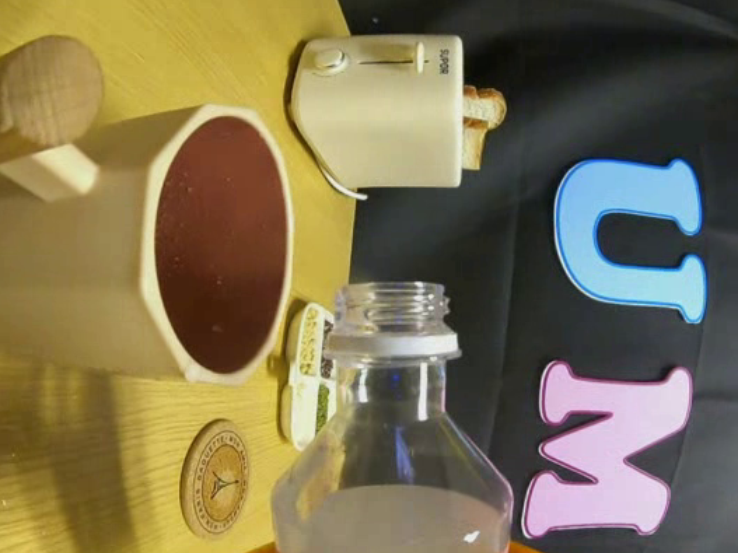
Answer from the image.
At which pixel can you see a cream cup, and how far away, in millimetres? [111, 249], 74 mm
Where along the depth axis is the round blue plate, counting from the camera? Not in the image
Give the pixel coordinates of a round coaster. [217, 476]
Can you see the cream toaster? Yes
